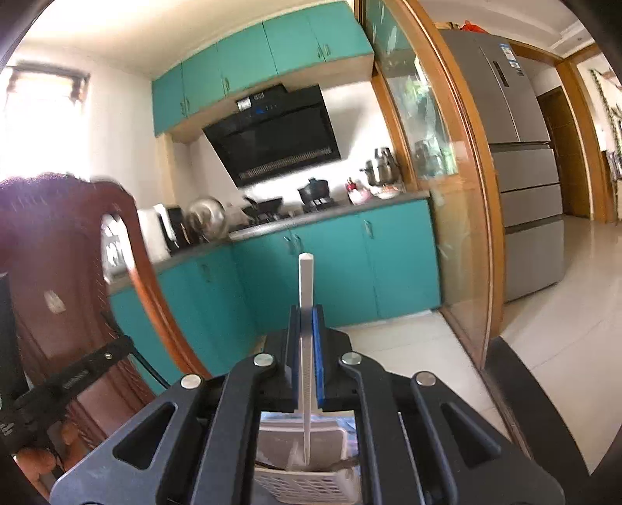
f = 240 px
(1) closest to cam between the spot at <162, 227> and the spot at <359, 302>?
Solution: the spot at <162, 227>
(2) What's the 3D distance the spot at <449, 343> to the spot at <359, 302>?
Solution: 2 ft
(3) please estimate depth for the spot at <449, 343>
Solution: 4 ft
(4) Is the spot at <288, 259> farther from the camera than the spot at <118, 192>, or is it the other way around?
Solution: the spot at <288, 259>
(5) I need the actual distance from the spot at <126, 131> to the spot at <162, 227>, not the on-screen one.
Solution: 3 ft
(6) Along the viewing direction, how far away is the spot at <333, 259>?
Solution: 5 ft
